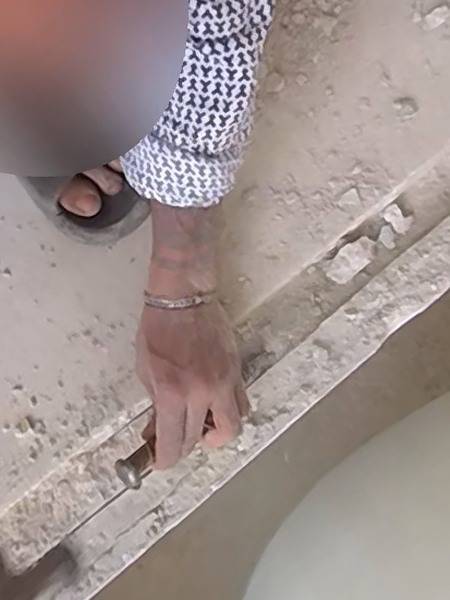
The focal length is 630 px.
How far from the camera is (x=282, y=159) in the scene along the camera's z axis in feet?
1.91

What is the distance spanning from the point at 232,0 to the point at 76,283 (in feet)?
0.98

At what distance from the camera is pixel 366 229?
0.63m

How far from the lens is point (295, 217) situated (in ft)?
1.89

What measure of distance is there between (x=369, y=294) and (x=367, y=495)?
1.41 meters

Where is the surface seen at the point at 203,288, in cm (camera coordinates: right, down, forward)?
(-1.8, -1.0, 51.2)

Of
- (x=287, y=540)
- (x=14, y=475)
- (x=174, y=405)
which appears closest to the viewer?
(x=174, y=405)

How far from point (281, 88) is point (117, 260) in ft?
0.74

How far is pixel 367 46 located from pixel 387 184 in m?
0.14

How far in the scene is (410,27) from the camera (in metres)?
0.60

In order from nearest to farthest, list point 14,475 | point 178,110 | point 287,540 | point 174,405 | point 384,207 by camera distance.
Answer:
1. point 178,110
2. point 174,405
3. point 14,475
4. point 384,207
5. point 287,540

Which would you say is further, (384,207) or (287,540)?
(287,540)

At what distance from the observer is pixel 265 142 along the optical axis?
585mm

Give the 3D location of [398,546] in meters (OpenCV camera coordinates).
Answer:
(0.444, 0.630, 1.699)

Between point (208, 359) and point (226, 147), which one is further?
point (208, 359)

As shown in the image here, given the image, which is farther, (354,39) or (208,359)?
(354,39)

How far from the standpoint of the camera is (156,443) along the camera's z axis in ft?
1.70

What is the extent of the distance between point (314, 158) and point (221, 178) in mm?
176

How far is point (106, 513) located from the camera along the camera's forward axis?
22.97 inches

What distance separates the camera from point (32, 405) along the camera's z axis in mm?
550

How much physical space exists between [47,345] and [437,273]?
368 mm

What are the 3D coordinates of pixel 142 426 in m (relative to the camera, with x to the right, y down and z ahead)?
(-0.077, 0.115, 0.589)

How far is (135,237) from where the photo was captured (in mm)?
569
